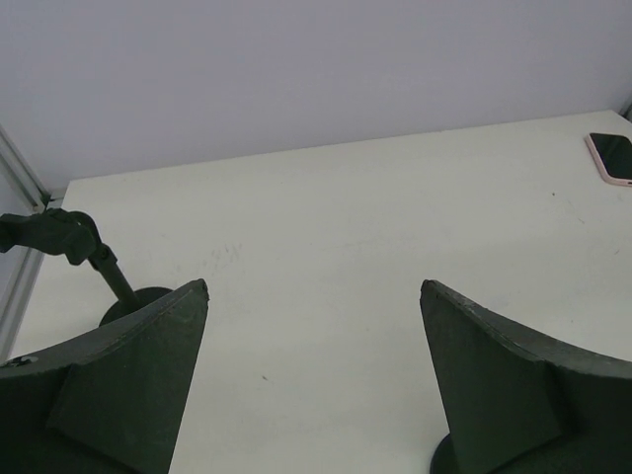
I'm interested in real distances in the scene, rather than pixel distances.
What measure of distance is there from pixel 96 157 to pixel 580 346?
2.506ft

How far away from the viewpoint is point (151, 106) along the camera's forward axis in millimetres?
609

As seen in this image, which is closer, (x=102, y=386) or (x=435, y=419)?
(x=102, y=386)

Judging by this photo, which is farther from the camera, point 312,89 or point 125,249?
point 312,89

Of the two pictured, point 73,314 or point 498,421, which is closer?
point 498,421

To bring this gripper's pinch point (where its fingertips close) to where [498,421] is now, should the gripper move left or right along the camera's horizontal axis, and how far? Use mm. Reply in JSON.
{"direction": "right", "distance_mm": 42}

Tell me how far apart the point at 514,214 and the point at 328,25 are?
1.340 ft

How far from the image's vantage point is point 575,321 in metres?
0.477

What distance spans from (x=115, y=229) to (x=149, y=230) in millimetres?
55

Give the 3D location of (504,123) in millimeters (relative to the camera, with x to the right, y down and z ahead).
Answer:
(377, -243, 782)

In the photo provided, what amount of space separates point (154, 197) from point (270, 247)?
229 mm

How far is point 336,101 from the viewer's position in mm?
674

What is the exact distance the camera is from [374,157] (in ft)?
2.322

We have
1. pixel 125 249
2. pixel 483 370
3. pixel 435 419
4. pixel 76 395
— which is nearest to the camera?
pixel 76 395

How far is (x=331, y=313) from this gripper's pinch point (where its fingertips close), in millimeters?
348

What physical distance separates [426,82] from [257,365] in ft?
1.819

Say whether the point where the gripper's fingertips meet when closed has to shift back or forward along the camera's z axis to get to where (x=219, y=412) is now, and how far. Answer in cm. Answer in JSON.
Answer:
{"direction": "forward", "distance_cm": 25.9}

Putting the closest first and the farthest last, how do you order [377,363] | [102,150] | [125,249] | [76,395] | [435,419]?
[76,395], [435,419], [377,363], [125,249], [102,150]

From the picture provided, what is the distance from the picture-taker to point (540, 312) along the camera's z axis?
1.596 ft

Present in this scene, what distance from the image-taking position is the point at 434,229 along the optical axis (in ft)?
1.918

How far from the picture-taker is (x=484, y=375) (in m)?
0.093

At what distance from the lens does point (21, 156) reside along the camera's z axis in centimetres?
62.0

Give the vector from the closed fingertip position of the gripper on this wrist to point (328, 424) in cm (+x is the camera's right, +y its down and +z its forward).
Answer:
(1.2, 17.0, 25.1)

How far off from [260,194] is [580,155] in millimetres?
590

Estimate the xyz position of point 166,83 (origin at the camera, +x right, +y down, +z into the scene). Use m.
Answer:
(-0.233, -0.244, 0.588)

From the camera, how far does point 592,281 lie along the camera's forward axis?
51.8cm

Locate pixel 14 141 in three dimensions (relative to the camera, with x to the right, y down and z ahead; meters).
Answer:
(-0.478, -0.160, 0.602)
